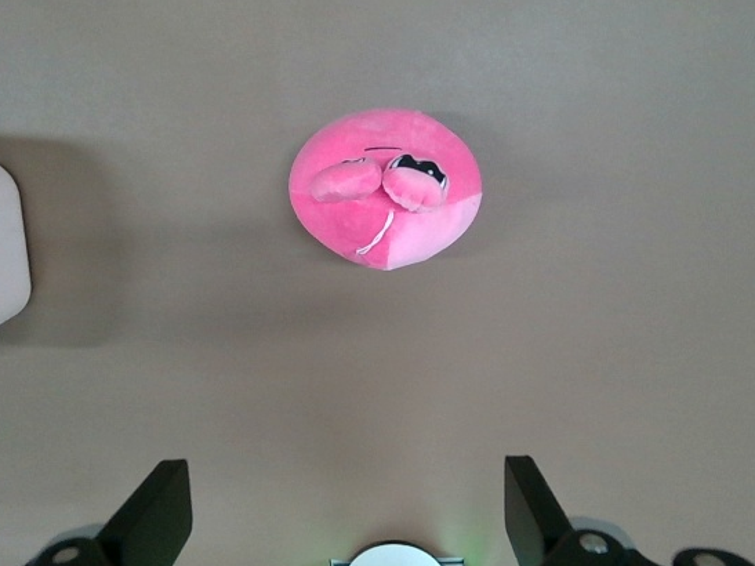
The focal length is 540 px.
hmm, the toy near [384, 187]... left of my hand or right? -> right
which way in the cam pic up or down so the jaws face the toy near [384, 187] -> up
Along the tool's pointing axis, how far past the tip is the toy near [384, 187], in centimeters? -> 29.6
